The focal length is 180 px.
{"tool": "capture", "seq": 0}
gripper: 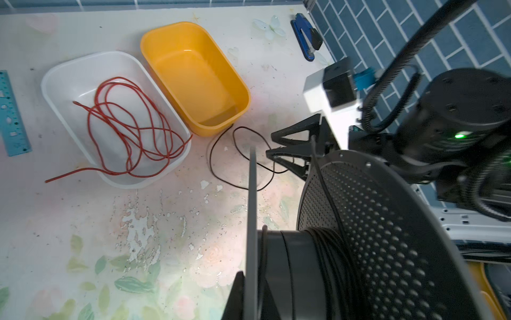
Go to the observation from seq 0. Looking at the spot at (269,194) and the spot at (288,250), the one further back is the spot at (269,194).
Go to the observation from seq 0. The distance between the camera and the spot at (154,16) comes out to 18.5 inches.
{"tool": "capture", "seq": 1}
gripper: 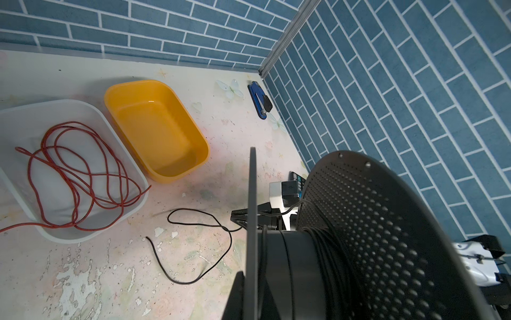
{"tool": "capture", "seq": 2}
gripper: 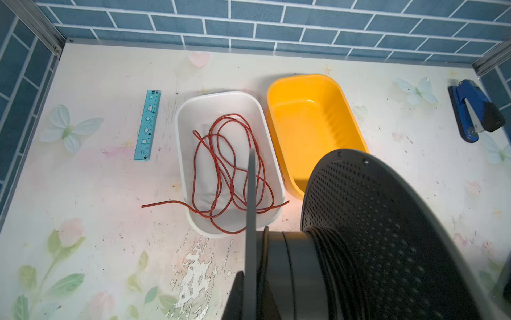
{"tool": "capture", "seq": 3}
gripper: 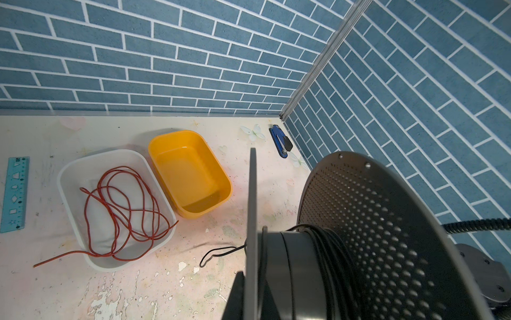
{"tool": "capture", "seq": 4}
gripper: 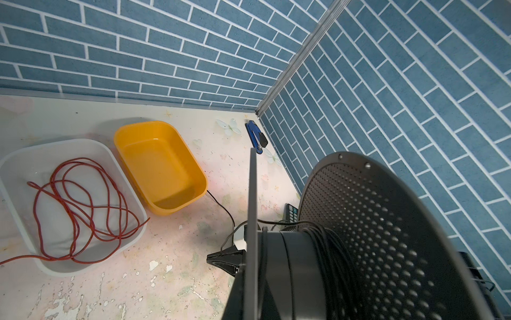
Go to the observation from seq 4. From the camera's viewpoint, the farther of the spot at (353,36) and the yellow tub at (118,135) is the spot at (353,36).
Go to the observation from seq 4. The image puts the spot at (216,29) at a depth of 21.1 inches.
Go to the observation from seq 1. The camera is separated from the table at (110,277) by 13.5 inches.
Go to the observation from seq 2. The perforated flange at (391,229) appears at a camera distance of 3.1 inches.
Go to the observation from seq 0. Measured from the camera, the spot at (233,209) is 16.5 inches away.
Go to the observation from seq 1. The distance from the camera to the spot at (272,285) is 4.0 inches.
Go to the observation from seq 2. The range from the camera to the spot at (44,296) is 11.4 inches.
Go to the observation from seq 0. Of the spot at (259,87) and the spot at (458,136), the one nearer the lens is the spot at (458,136).
